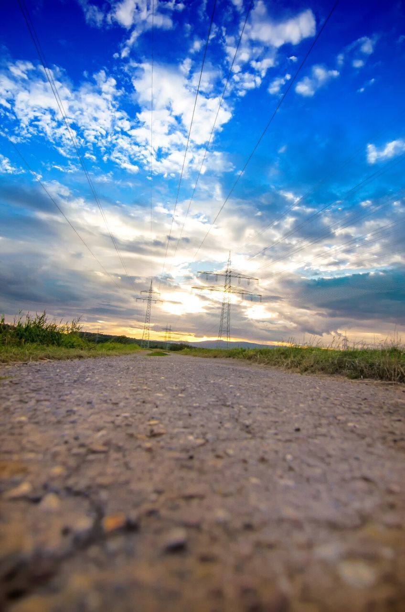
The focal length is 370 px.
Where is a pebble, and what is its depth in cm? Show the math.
Position in the image: (357, 573)
Edge pixels: (337, 566), (375, 579)
Size in the image = √((375 - 337)² + (579 - 566)²) = 40 px
Physical size ≈ 1.7 cm
Depth = focal length · physical size / size in the image = 370 · 1.7 / 40 = 15.7 cm
